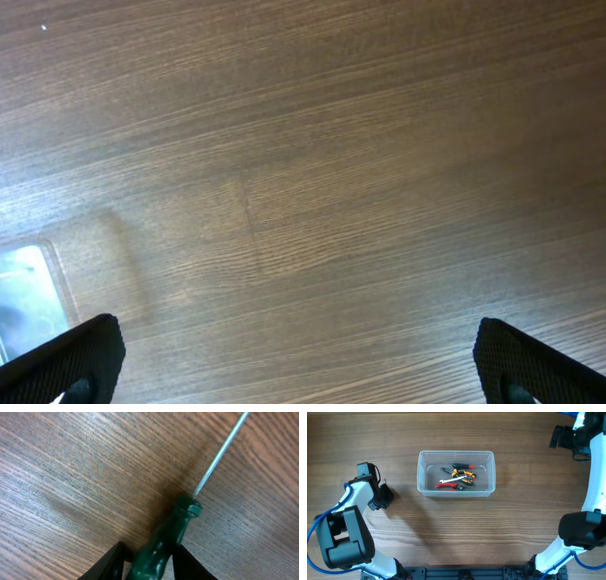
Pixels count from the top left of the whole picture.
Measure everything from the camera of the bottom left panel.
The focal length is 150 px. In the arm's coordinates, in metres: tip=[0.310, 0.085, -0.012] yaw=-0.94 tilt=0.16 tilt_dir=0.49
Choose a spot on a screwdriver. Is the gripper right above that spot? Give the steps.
Screwdriver: pixel (166, 538)
Going straight down, the gripper lands at: (148, 550)
Offset right in the picture: about 0.010 m
Offset up in the picture: about 0.014 m
Picture right, in the arm's axes = (cos(yaw), sin(yaw)) = (cos(-0.94), sin(-0.94)) = (0.590, -0.808)
Picture up, in the arm's axes = (-sin(yaw), cos(yaw)) = (0.808, 0.590)
Move = offset right * picture right + offset up * picture up = 0.010 * (0.590, -0.808) + 0.014 * (0.808, 0.590) = (0.017, 0.000) m
Goal = tip + move = (0.310, 0.085) + (0.017, 0.000) = (0.327, 0.085) m
Length of the move = sqrt(0.017^2 + 0.000^2) = 0.017 m
Lined up (within 0.02 m)? 0.017 < 0.02, so yes
